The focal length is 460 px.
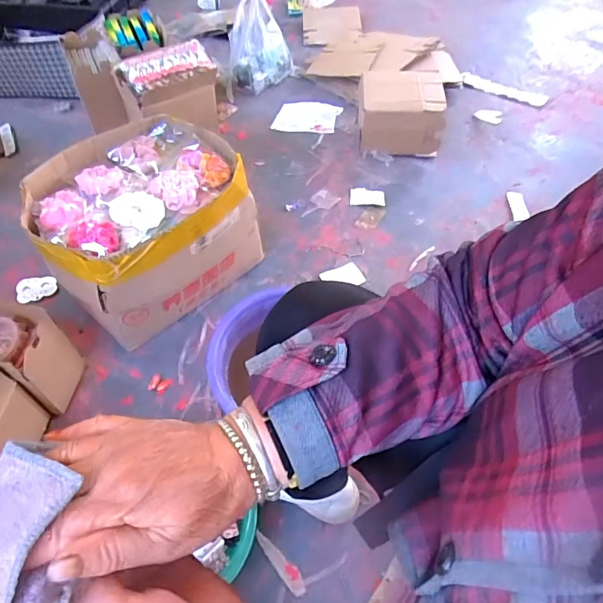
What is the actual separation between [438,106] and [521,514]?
1.238 meters

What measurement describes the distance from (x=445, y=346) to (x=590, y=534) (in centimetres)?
14.5

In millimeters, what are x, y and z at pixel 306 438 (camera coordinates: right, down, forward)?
(3, 85, 288)

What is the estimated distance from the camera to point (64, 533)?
238mm

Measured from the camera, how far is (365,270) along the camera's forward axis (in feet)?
3.504

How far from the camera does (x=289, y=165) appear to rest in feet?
4.315

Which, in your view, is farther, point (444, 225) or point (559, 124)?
point (559, 124)

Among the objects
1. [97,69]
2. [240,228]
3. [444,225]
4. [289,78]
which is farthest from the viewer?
[289,78]

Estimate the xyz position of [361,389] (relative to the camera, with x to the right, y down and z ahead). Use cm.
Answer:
(3.9, 5.7, 30.3)

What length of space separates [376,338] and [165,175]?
2.174 feet

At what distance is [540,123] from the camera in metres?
1.433

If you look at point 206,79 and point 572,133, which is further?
point 572,133

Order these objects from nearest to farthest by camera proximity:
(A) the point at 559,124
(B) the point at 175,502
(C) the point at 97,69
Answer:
1. (B) the point at 175,502
2. (C) the point at 97,69
3. (A) the point at 559,124

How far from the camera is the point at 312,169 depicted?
1315 mm

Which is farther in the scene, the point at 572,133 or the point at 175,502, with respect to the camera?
the point at 572,133

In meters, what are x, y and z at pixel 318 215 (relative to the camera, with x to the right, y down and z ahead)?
(0.044, -0.221, 1.165)

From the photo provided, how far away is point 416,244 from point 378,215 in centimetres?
12.6

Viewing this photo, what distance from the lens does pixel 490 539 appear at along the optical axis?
22.1cm

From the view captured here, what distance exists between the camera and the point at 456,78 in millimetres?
1599

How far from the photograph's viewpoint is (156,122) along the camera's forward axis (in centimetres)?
97.8

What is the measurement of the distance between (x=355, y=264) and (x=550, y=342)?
81.5 cm

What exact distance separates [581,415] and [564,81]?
1837mm

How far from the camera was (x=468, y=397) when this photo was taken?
326mm
